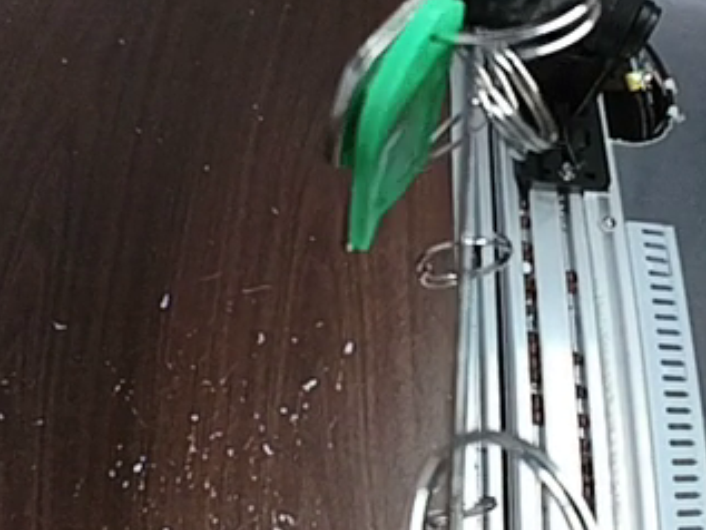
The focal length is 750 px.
In the real scene, the green key at pixel (395,110) and the point at (593,243) are separated by 44 centimetres, point to point.
The z-distance from the camera to the point at (170,288) is 46 centimetres.
Along the camera's viewing axis, the point at (67,513) is 39 centimetres out.
